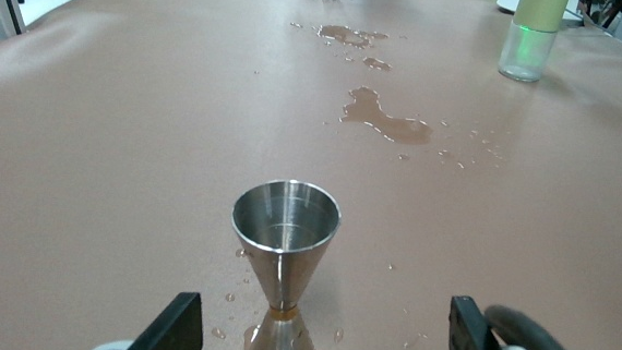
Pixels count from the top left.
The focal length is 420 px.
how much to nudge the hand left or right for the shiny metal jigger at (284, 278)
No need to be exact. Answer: Laterally, the shiny metal jigger at (284, 278) lies away from the gripper tips by 0.02 meters to the left.
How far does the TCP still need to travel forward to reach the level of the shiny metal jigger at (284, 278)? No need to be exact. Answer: The shiny metal jigger at (284, 278) lies ahead of the gripper tips, along the gripper axis, by 0.02 meters.
